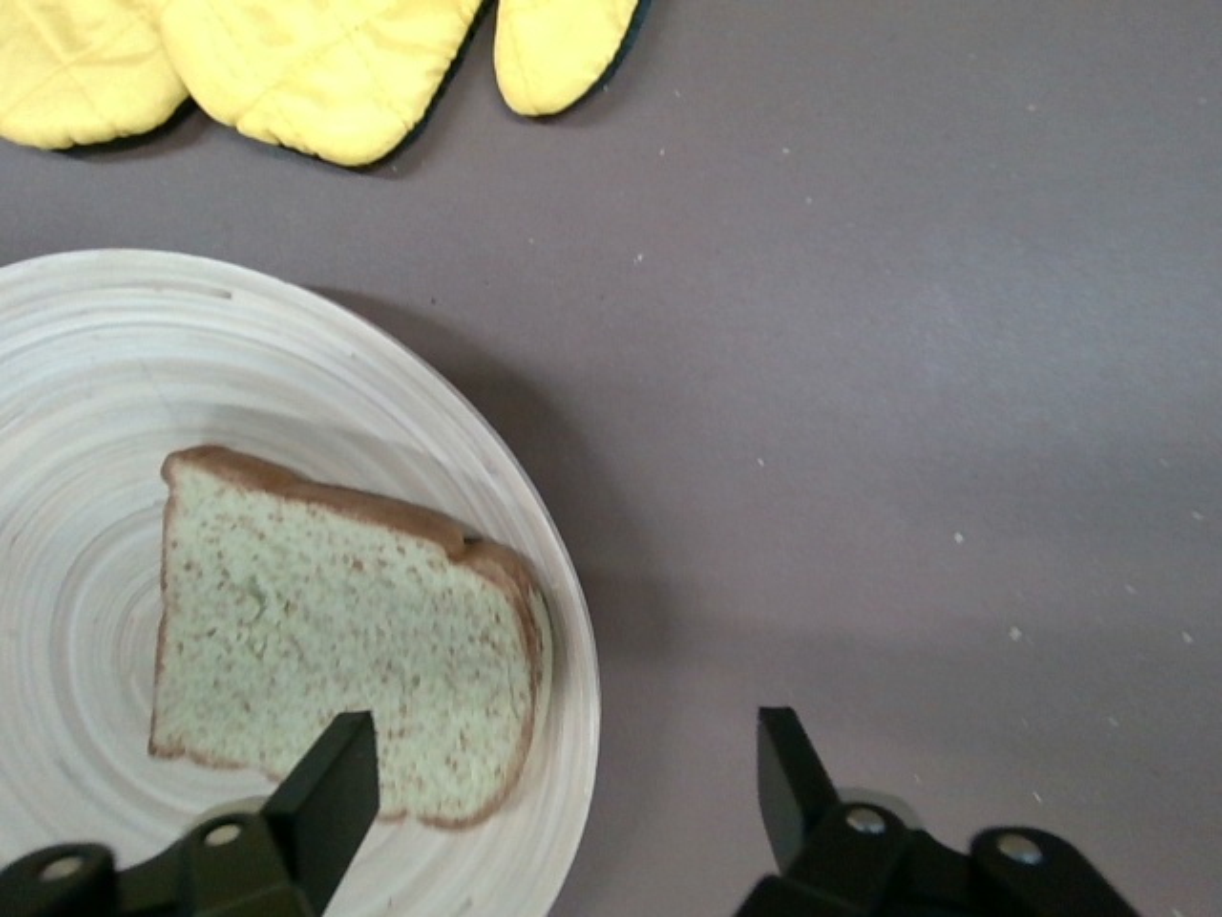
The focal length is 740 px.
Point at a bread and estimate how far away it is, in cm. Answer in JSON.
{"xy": [319, 600], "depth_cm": 24.3}
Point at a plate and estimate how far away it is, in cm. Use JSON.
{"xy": [138, 354], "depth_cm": 24.6}
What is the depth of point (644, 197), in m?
0.260
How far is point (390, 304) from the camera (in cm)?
27.2
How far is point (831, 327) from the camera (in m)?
0.260
